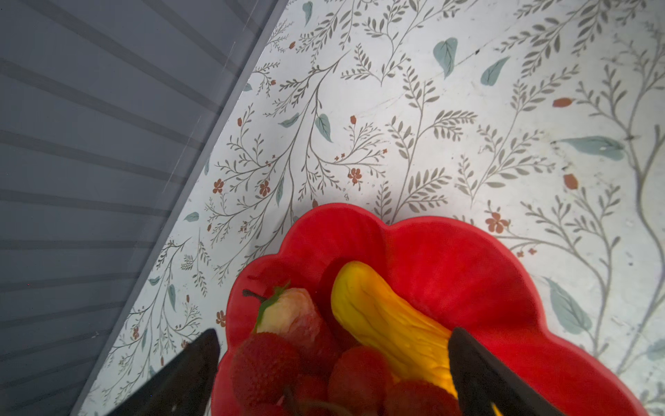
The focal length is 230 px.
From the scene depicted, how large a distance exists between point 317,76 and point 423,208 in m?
0.168

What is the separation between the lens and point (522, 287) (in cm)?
11.5

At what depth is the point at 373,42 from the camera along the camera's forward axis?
22.2cm

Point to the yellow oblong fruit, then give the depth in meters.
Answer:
(384, 316), 0.155 meters

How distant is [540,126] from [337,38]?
194mm

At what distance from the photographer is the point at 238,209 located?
0.274 m

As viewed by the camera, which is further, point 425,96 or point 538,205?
point 425,96

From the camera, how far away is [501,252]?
11.9cm

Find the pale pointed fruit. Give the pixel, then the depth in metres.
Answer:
(287, 316), 0.168 metres

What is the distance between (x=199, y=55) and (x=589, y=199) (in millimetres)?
389

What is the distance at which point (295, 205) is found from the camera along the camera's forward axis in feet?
0.785

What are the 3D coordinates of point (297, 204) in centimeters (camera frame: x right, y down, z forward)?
(-3.6, -0.4, 23.8)

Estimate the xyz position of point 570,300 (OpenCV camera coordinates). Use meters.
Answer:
(0.146, 0.053, 0.143)

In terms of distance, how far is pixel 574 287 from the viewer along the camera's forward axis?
0.143 metres

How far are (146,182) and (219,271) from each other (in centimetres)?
16.3

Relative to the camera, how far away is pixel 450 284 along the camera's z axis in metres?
0.150

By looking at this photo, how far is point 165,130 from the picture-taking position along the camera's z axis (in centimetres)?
30.0

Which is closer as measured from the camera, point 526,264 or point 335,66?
point 526,264

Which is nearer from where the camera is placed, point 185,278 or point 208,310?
point 208,310
